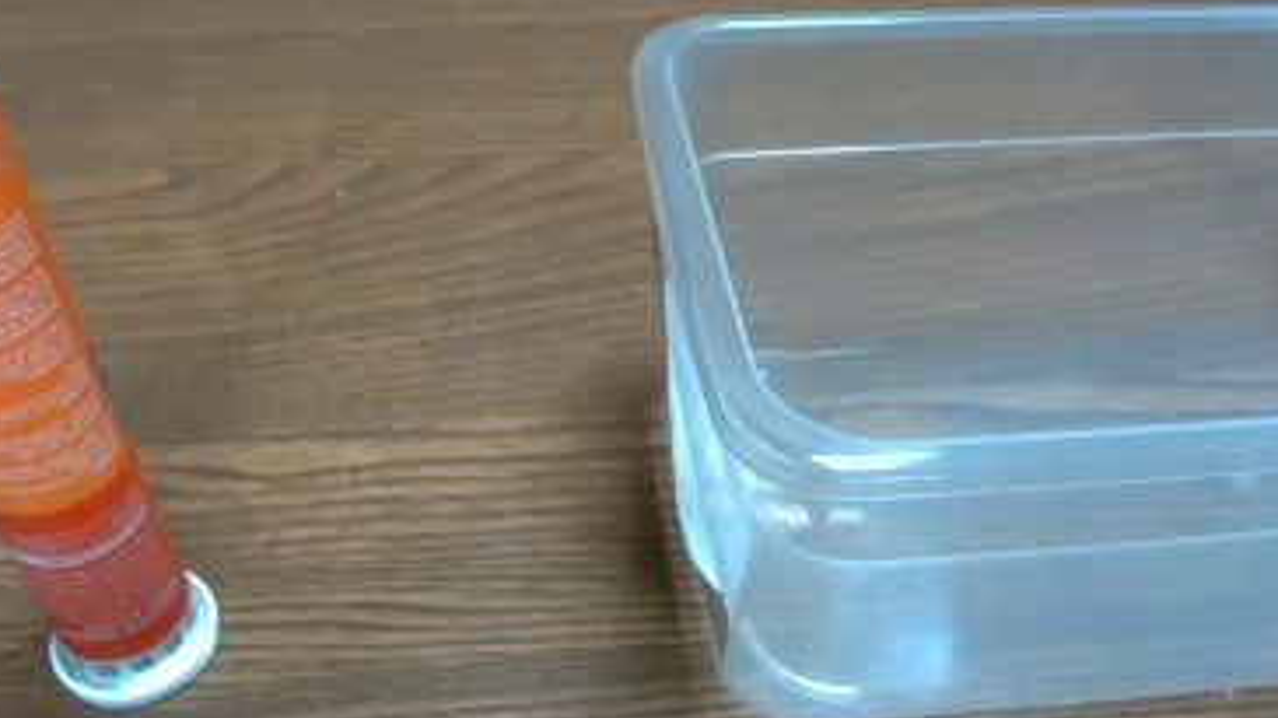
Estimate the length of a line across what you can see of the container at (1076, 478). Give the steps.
True size ≈ 15.7 cm
Opposite edges: (1198, 10), (1215, 689)
Apparent size = √((1215 − 1198)² + (689 − 10)²) = 679 px
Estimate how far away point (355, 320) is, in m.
0.323
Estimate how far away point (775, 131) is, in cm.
26.7
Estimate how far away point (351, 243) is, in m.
0.346
